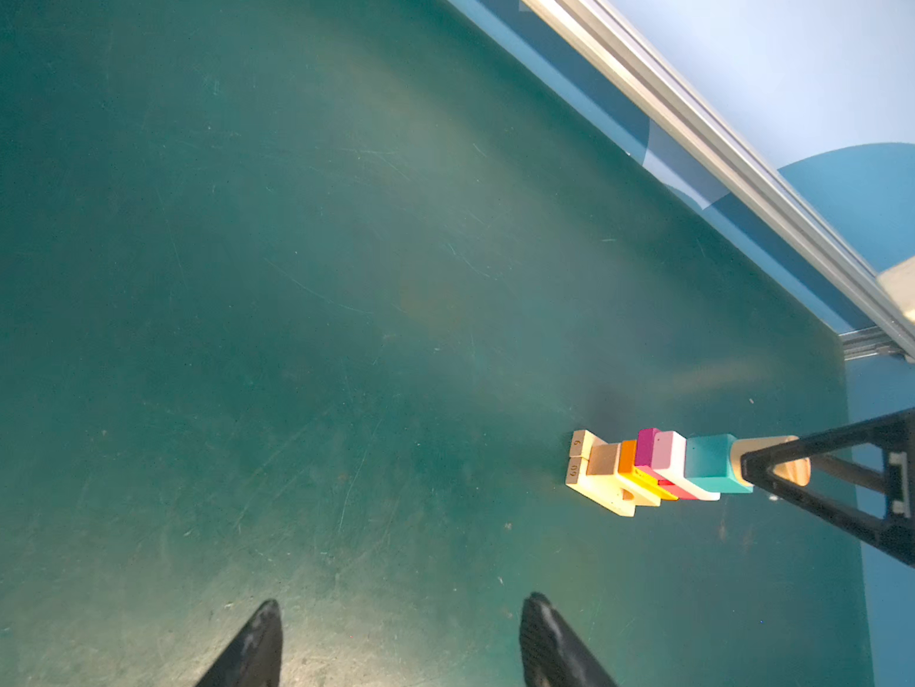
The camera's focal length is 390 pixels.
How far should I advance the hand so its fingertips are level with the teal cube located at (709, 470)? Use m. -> 0.154 metres.
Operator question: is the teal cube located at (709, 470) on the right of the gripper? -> Yes.
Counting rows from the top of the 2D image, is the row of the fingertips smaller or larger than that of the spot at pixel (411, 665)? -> Smaller.
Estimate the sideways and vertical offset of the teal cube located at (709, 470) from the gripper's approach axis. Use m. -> Right 0.214 metres / down 0.082 metres.
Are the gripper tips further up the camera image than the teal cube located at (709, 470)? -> No.
